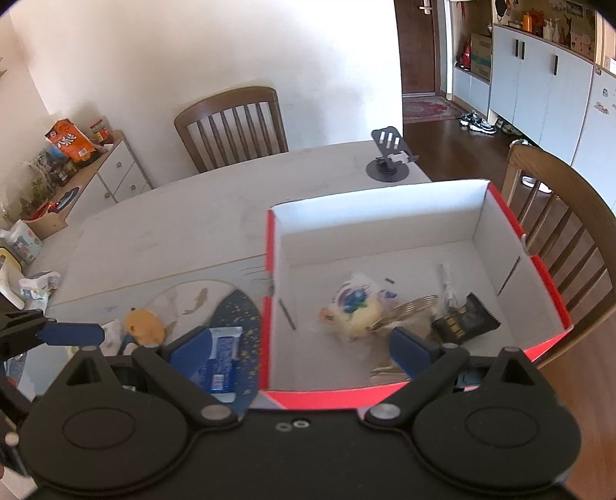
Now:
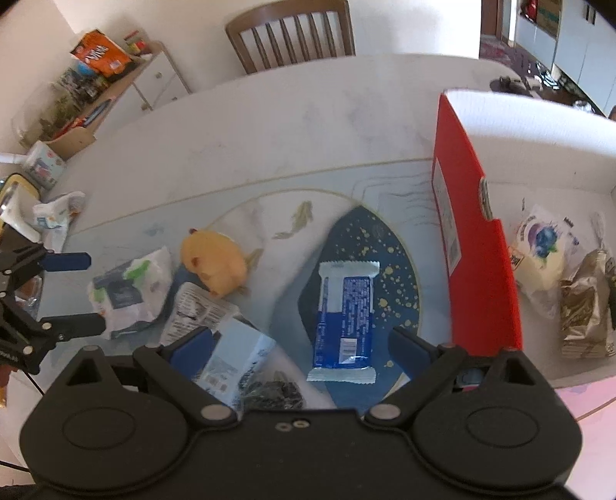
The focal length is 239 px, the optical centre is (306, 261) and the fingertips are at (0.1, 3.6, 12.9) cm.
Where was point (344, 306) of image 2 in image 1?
[217, 355]
